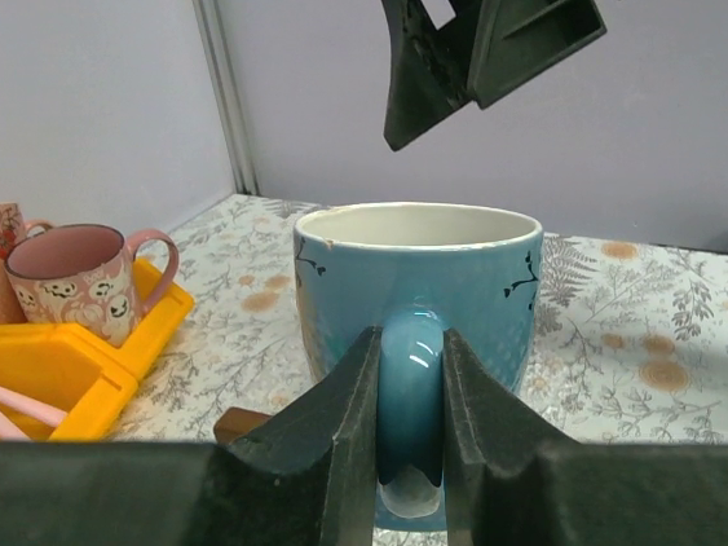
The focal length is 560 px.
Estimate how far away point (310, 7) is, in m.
0.76
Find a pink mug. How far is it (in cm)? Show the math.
Position in the image: (56, 267)
Edge pixels: (74, 321), (103, 225)
Apparent size = √((103 - 74)² + (321 - 225)²) = 100 px
Real size ≈ 8.9 cm
Distance from the camera = focal length × real size / apparent size = 560 × 8.9 / 100 = 49.8 cm
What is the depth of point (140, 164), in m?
0.76
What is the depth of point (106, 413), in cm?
42.3
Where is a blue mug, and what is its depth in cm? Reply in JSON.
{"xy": [414, 268], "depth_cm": 15.0}
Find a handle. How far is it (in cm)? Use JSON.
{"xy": [144, 236], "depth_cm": 50.3}
